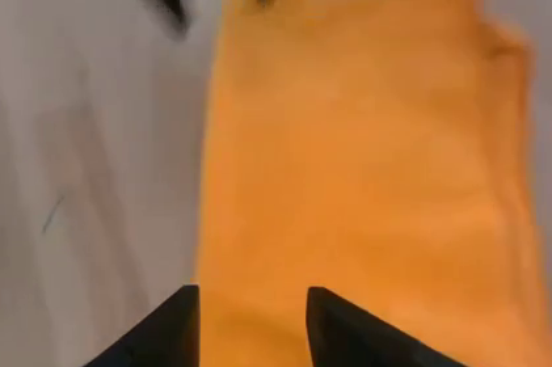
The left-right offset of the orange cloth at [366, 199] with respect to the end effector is 6.0cm to the right.
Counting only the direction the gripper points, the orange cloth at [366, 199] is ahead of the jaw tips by 10.7cm.
